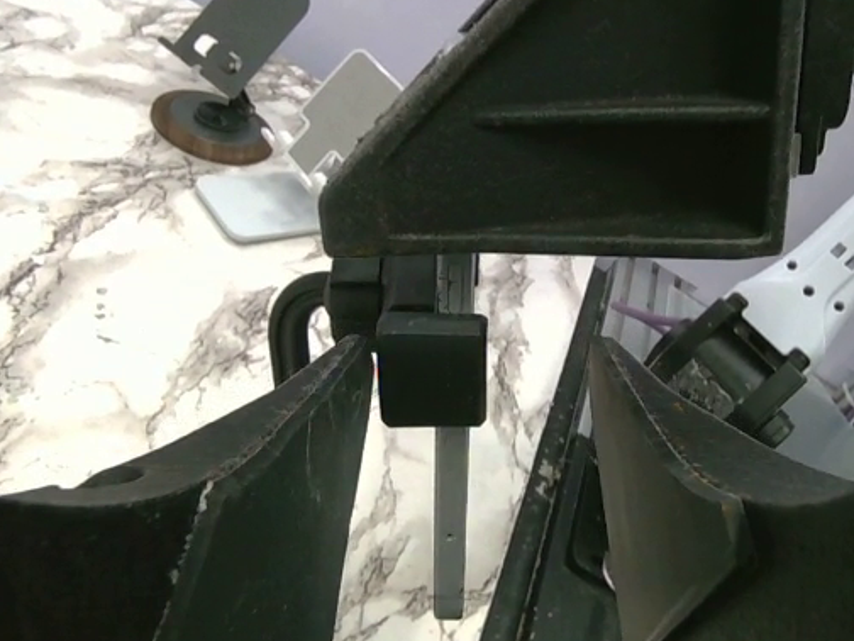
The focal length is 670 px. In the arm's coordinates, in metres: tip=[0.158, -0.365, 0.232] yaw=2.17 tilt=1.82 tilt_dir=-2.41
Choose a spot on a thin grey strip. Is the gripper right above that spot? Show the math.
Thin grey strip: pixel (451, 524)
Spot straight below the gripper: (480, 352)
Error right in the picture ≈ 0.014 m (as if seen from straight overhead; perspective puts the point's pixel left of the landing spot)
Error up in the picture ≈ -0.012 m
Picture right, in the arm's axes = (cos(yaw), sin(yaw)) = (cos(2.17), sin(2.17)) = (-0.564, 0.826)
Picture up, in the arm's axes = (-sin(yaw), cos(yaw)) = (-0.826, -0.564)
Move = error right × picture right + error up × picture up = 0.014 × (-0.564, 0.826) + (-0.012) × (-0.826, -0.564) = (0.002, 0.018) m
New position = tip + move = (0.158, -0.365) + (0.002, 0.018) = (0.160, -0.347) m
Distance to move = √(0.002² + 0.018²) = 0.018 m
Lined up (within 0.02 m)? 0.018 < 0.02, so yes
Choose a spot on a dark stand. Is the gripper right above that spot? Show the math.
Dark stand: pixel (236, 41)
Spot straight below the gripper: (480, 352)
Error right in the picture ≈ -0.157 m
Error up in the picture ≈ 0.385 m
Picture right, in the arm's axes = (cos(yaw), sin(yaw)) = (cos(2.17), sin(2.17)) = (-0.564, 0.826)
Picture up, in the arm's axes = (-sin(yaw), cos(yaw)) = (-0.826, -0.564)
Move = error right × picture right + error up × picture up = -0.157 × (-0.564, 0.826) + 0.385 × (-0.826, -0.564) = (-0.229, -0.347) m
New position = tip + move = (0.158, -0.365) + (-0.229, -0.347) = (-0.071, -0.712) m
Distance to move = √((-0.229)² + (-0.347)²) = 0.416 m
Lined up (within 0.02 m)? 0.416 ≥ 0.02, so no
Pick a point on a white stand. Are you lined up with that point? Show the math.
White stand: pixel (327, 133)
Spot straight below the gripper: (480, 352)
Error right in the picture ≈ -0.070 m
Error up in the picture ≈ 0.337 m
Picture right, in the arm's axes = (cos(yaw), sin(yaw)) = (cos(2.17), sin(2.17)) = (-0.564, 0.826)
Picture up, in the arm's axes = (-sin(yaw), cos(yaw)) = (-0.826, -0.564)
Move = error right × picture right + error up × picture up = -0.070 × (-0.564, 0.826) + 0.337 × (-0.826, -0.564) = (-0.239, -0.248) m
New position = tip + move = (0.158, -0.365) + (-0.239, -0.248) = (-0.081, -0.613) m
Distance to move = √((-0.239)² + (-0.248)²) = 0.344 m
Lined up (within 0.02 m)? 0.344 ≥ 0.02, so no
